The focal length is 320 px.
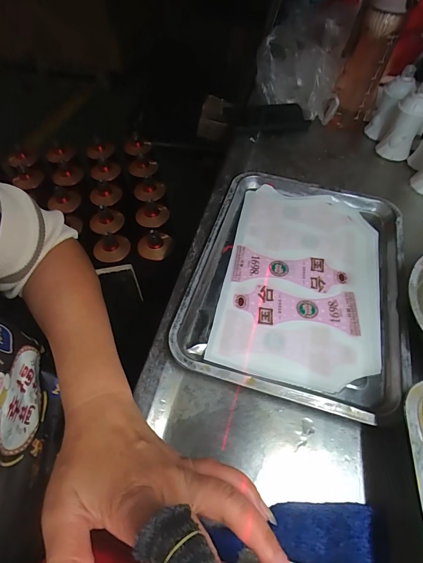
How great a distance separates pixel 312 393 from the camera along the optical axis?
32.8 centimetres

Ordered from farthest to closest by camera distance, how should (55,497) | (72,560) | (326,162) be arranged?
1. (326,162)
2. (55,497)
3. (72,560)

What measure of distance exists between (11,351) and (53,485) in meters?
0.11

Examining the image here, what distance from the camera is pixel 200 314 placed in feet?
1.28

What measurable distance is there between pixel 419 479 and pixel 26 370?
32.9 cm

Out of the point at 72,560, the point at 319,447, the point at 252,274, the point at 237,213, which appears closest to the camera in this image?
the point at 72,560

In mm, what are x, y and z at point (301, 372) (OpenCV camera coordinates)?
(98, 100, 352)

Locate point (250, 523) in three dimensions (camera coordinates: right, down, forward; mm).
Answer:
(23, 138, 183)

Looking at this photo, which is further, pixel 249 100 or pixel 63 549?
pixel 249 100

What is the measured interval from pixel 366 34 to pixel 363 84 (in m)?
0.09

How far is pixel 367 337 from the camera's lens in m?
0.38

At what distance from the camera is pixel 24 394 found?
11.01 inches

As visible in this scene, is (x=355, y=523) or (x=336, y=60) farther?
(x=336, y=60)

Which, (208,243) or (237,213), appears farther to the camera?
(237,213)

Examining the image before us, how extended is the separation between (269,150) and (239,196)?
170 mm

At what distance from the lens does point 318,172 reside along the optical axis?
59.7 centimetres

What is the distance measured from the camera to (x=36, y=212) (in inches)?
12.43

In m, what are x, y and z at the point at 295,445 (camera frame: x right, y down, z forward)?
(0.083, 0.161, 0.316)

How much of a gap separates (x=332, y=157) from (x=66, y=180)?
67.9 cm

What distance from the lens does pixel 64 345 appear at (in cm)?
27.1

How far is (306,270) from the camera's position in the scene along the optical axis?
439 millimetres

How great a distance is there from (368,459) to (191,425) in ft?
0.57

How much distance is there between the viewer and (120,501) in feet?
0.59
